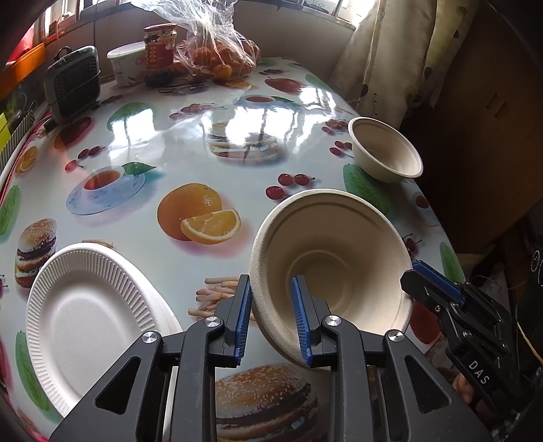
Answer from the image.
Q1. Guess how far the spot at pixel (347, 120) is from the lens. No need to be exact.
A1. roughly 0.35 m

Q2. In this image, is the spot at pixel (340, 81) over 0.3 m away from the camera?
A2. yes

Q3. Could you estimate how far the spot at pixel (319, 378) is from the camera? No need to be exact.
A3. roughly 0.14 m

